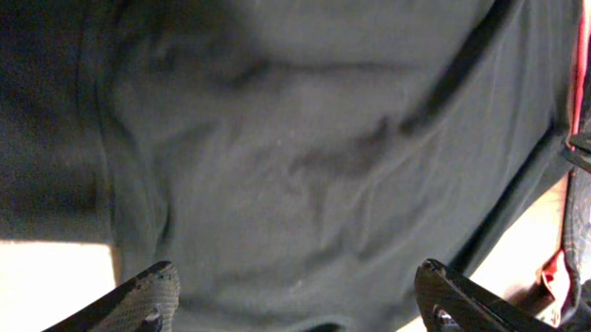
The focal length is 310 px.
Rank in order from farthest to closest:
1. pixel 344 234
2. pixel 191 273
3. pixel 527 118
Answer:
pixel 527 118
pixel 344 234
pixel 191 273

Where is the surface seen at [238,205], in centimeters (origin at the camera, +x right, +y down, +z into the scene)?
(-3.7, 2.6, 19.9)

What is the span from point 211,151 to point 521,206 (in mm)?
413

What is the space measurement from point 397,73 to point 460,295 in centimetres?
21.4

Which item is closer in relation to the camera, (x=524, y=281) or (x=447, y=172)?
(x=447, y=172)

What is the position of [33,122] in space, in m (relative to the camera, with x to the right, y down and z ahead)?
(-0.120, -0.020, 0.140)

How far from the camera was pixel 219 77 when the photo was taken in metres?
0.179

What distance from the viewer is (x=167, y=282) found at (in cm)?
9.1

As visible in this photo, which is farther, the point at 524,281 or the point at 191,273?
the point at 524,281

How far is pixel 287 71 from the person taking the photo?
0.658 ft

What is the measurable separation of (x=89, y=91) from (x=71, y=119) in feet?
0.052

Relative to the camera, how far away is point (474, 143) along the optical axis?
32.7 cm

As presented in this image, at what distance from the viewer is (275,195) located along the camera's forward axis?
211mm

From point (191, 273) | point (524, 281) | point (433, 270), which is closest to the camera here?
point (433, 270)

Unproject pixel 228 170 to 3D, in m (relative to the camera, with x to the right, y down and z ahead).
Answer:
(-0.042, 0.003, 0.191)

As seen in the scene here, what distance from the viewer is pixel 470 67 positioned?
0.979 ft

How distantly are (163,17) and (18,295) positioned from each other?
155 millimetres

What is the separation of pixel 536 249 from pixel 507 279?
0.282 feet

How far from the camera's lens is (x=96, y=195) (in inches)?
6.19

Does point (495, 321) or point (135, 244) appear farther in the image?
point (135, 244)

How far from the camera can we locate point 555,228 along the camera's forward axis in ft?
1.609

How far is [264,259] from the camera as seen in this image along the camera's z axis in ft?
0.707

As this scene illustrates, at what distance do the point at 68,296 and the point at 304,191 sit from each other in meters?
0.150
